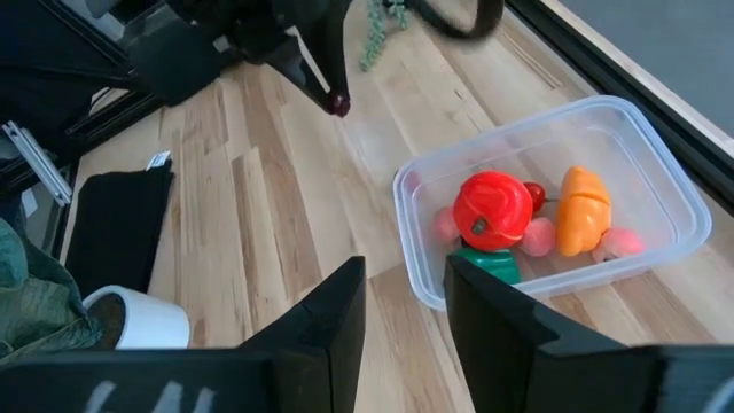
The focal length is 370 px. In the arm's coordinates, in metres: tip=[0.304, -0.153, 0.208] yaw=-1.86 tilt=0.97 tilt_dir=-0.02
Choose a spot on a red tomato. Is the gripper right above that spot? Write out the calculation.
Red tomato: pixel (493, 204)
Spot straight below the gripper: (492, 374)
Gap right in the image: about 0.025 m
Gap up in the image: about 0.101 m
Image right, in the arm's axes = (cos(yaw), sin(yaw)) = (cos(-1.86), sin(-1.86)) = (-0.285, -0.958)
Image up, in the arm's axes = (-sin(yaw), cos(yaw)) = (0.958, -0.285)
Move = gap right * image right + gap up * image up = 0.025 * (-0.285, -0.958) + 0.101 * (0.958, -0.285) = (0.090, -0.053) m
New position = tip + move = (0.304, -0.153) + (0.090, -0.053) = (0.394, -0.206) m
Length of the move = sqrt(0.090^2 + (-0.053)^2) = 0.104 m
Lined up (within 0.02 m)? 0.104 >= 0.02, so no
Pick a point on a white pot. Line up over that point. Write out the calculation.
White pot: pixel (156, 320)
Spot straight below the gripper: (492, 374)
Gap right in the image: about -0.314 m
Gap up in the image: about 0.057 m
Image right, in the arm's axes = (cos(yaw), sin(yaw)) = (cos(-1.86), sin(-1.86)) = (-0.285, -0.958)
Image up, in the arm's axes = (-sin(yaw), cos(yaw)) = (0.958, -0.285)
Move = gap right * image right + gap up * image up = -0.314 * (-0.285, -0.958) + 0.057 * (0.958, -0.285) = (0.144, 0.285) m
New position = tip + move = (0.304, -0.153) + (0.144, 0.285) = (0.448, 0.132) m
Length of the move = sqrt(0.144^2 + 0.285^2) = 0.319 m
Already lined up (within 0.02 m)? 0.319 >= 0.02, so no
